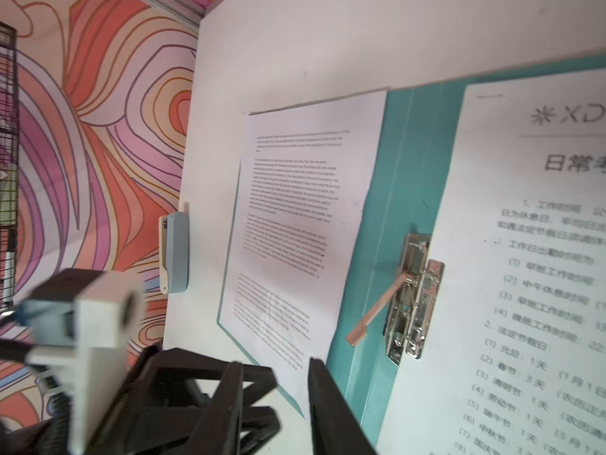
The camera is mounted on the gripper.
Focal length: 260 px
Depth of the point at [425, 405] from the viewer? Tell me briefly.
Seen from the camera, the point at [425, 405] lies at a depth of 20.1 cm.
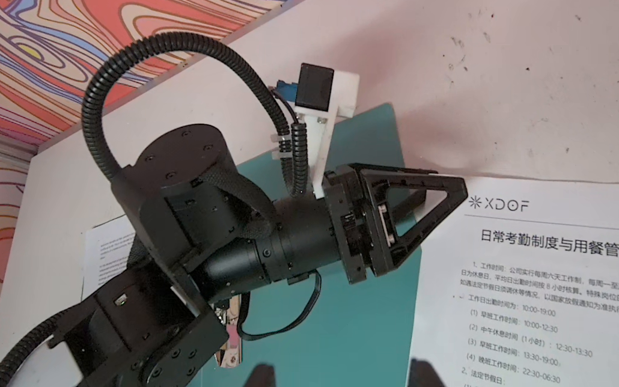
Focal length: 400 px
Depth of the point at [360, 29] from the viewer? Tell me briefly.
Seen from the camera, the point at [360, 29] lies at a depth of 44.9 cm.
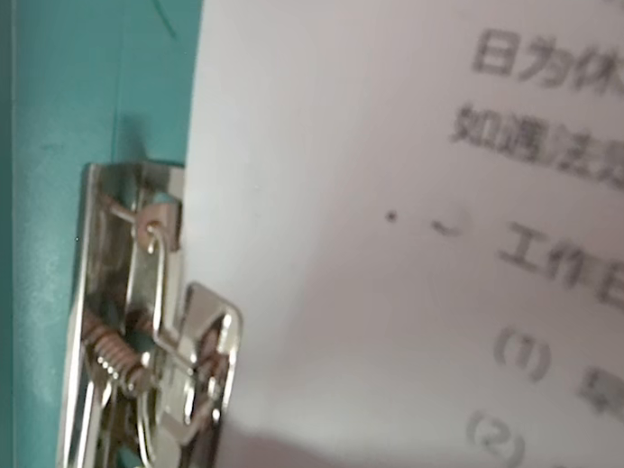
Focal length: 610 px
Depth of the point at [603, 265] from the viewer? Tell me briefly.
Seen from the camera, the point at [603, 265] lies at a depth of 6.5 cm.
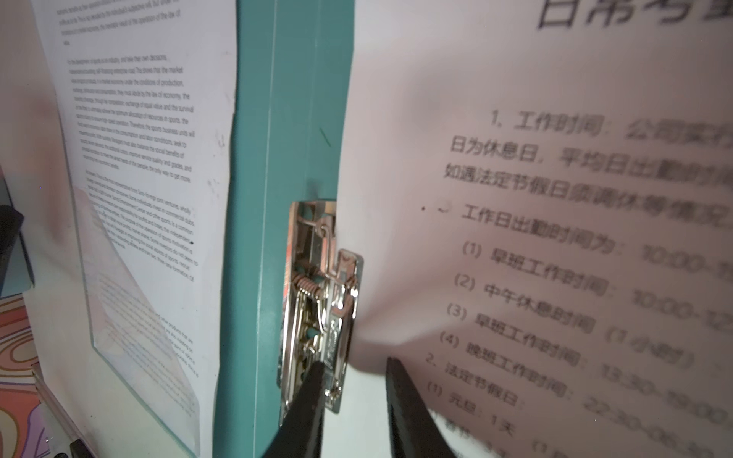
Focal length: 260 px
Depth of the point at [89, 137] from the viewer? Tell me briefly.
Seen from the camera, the point at [89, 137] lies at a depth of 18.9 cm.
